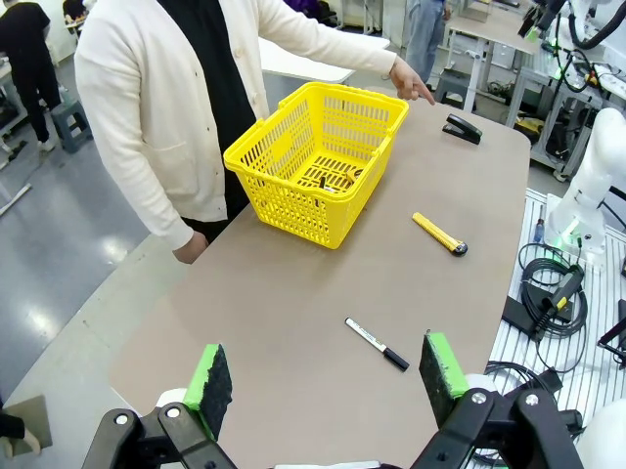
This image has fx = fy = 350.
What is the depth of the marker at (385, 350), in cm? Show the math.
Real size ≈ 13.4 cm
Edges: (347, 318), (406, 368)
Apparent size = √((406 − 347)² + (368 − 318)²) = 77 px
Distance from the camera = focal length × real size / apparent size = 350 × 13.4 / 77 = 60.9 cm
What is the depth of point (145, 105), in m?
0.580
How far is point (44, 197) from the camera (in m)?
2.282
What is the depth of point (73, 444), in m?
1.178
